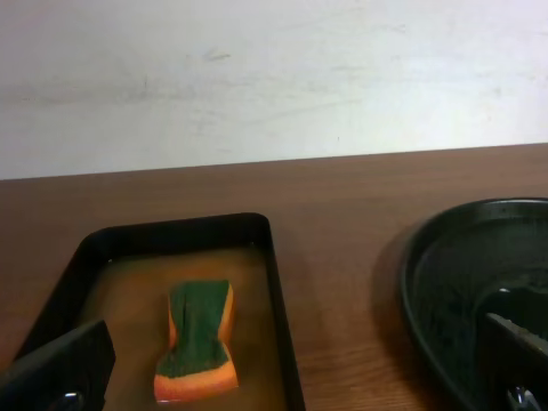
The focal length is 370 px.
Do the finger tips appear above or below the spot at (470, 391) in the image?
In the image, the finger tips are above the spot at (470, 391).
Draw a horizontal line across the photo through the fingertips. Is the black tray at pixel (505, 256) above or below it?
The black tray at pixel (505, 256) appears above the fingertips in the photo.
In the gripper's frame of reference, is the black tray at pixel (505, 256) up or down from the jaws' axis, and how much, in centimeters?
Move the gripper 14.5cm down.
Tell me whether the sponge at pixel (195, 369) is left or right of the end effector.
Hmm, left.
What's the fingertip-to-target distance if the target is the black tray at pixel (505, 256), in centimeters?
Estimated at 36.6cm.
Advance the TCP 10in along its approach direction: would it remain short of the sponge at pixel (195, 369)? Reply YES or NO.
NO
